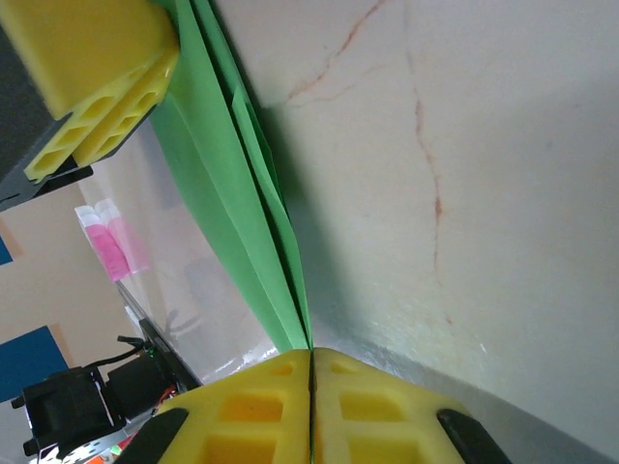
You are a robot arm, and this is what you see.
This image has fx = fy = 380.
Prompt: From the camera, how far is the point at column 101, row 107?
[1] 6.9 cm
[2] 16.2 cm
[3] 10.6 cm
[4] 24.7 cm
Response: [3] 10.6 cm

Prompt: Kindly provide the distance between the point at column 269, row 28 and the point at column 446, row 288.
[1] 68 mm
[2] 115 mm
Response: [1] 68 mm

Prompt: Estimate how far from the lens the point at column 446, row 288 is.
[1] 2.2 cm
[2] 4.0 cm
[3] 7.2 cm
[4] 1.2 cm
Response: [3] 7.2 cm

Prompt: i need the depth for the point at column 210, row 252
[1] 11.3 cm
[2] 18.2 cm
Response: [2] 18.2 cm

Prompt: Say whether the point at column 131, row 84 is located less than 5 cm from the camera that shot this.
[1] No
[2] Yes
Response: [1] No

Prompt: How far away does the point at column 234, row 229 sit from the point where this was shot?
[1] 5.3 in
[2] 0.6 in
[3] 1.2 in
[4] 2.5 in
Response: [1] 5.3 in

